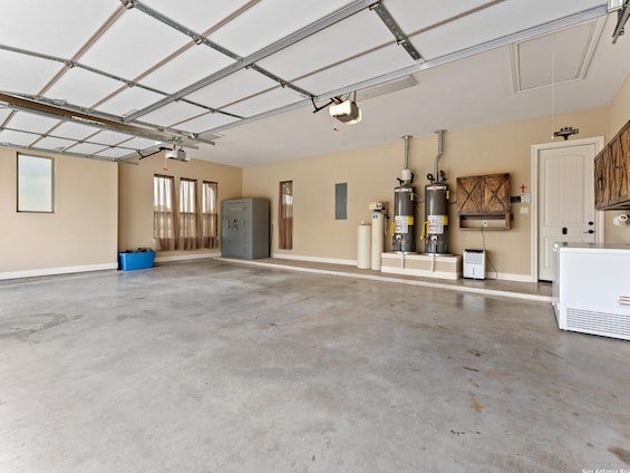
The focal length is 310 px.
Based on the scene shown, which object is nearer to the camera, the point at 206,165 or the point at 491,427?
the point at 491,427

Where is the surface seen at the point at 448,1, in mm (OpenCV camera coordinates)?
(974, -1707, 2222)

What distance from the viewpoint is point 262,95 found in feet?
12.8

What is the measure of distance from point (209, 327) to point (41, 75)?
3.22 metres

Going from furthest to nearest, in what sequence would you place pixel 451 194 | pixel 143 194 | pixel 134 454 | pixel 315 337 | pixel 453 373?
1. pixel 143 194
2. pixel 451 194
3. pixel 315 337
4. pixel 453 373
5. pixel 134 454

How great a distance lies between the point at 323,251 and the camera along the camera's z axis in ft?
29.2

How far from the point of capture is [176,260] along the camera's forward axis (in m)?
9.31

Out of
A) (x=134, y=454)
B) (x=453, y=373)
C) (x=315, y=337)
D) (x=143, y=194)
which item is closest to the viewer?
(x=134, y=454)

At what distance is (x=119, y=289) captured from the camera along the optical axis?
568 centimetres

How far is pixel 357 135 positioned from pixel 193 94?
12.9 feet

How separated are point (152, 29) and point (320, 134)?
4461 millimetres

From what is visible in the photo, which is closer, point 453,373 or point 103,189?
point 453,373

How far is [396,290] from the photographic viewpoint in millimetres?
5536

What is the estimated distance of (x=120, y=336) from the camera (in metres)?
3.36

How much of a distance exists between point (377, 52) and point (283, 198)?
713 centimetres

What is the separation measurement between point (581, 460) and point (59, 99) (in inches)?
234

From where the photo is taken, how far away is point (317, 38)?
2.68 meters

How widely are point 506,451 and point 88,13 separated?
13.3 ft

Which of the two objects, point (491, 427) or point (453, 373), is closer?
point (491, 427)

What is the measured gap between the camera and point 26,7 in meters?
2.30

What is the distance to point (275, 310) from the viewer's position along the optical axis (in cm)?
432

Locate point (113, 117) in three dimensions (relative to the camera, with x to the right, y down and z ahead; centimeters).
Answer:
(-301, -177, 466)

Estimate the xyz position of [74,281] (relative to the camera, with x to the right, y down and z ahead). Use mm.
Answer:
(-4939, 926, 6421)
